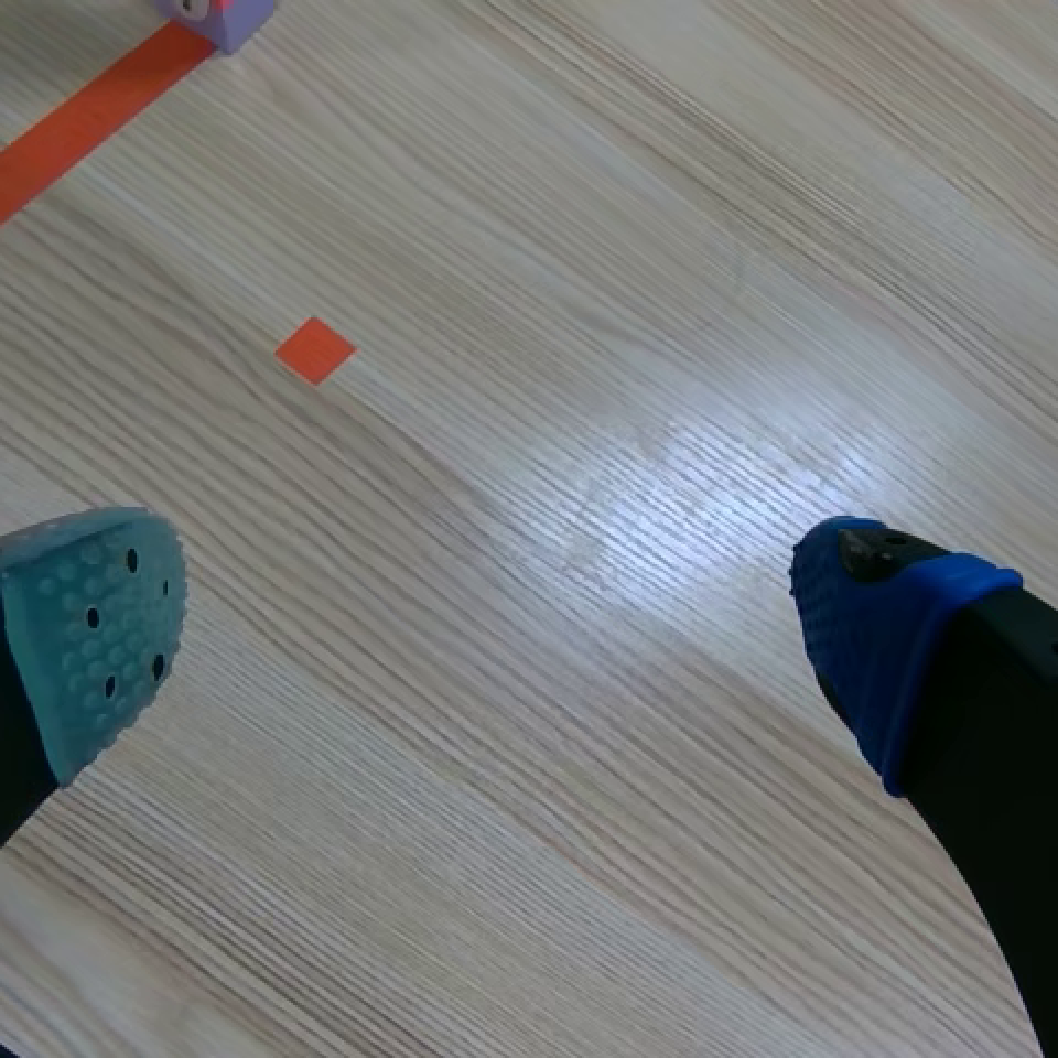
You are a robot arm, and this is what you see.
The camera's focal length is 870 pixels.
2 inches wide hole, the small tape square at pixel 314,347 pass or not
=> Yes.
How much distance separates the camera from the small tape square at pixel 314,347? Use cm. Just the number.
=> 30
